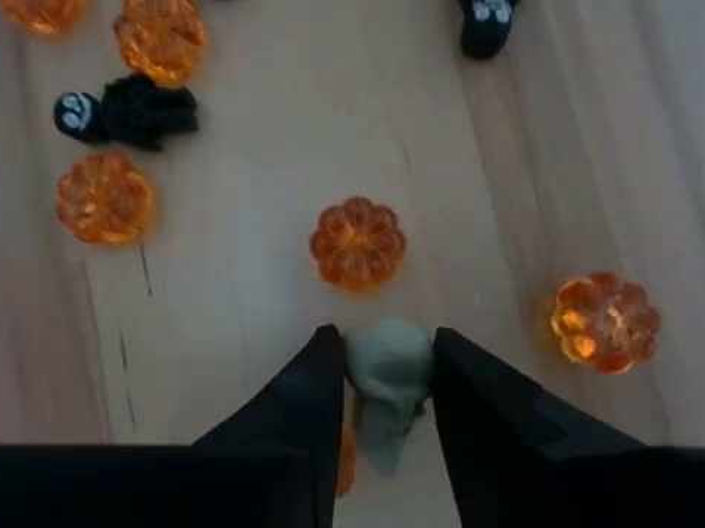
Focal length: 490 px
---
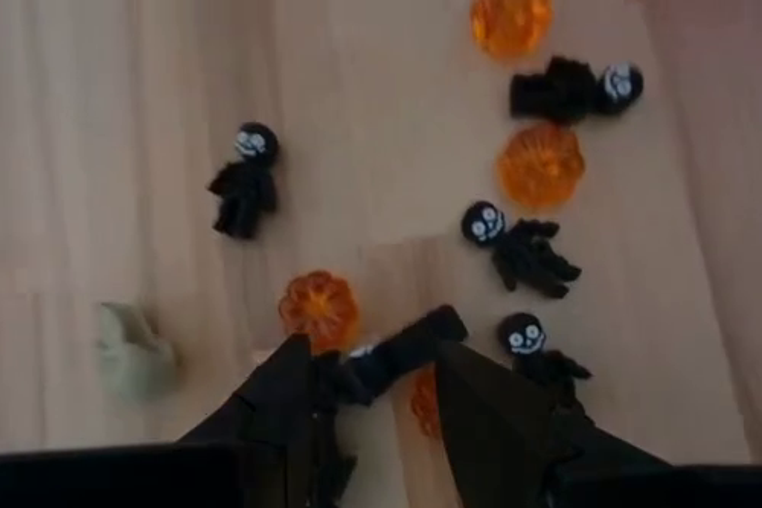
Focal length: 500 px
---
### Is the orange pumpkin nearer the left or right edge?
Right.

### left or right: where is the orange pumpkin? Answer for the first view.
Left.

